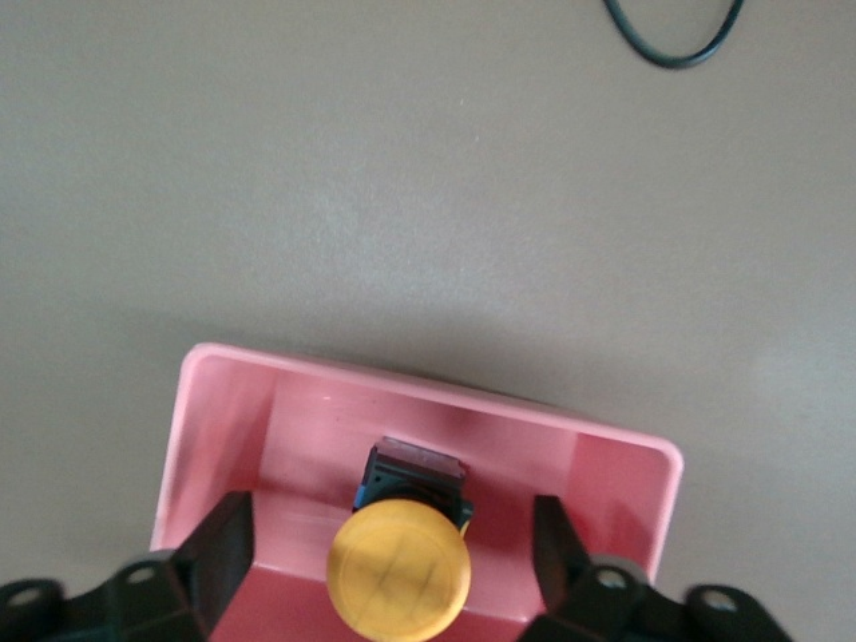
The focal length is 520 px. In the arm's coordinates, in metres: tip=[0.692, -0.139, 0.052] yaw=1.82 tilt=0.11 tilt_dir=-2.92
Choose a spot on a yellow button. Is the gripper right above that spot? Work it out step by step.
Yellow button: at (400, 577)
Spot straight below the gripper: (397, 511)
Offset right in the image ≈ 0.002 m
Offset up in the image ≈ -0.008 m
Image right, in the arm's axes = (cos(yaw), sin(yaw)) = (cos(1.82), sin(1.82)) = (-0.247, 0.969)
Image up, in the arm's axes = (-sin(yaw), cos(yaw)) = (-0.969, -0.247)
Move = offset right · image right + offset up · image up = 0.002 · (-0.247, 0.969) + (-0.008) · (-0.969, -0.247) = (0.007, 0.004) m
Target = tip + move = (0.692, -0.139) + (0.007, 0.004) = (0.699, -0.135) m
Distance to move = √(0.007² + 0.004²) = 0.008 m
Lined up (within 0.02 m)? 0.008 < 0.02, so yes
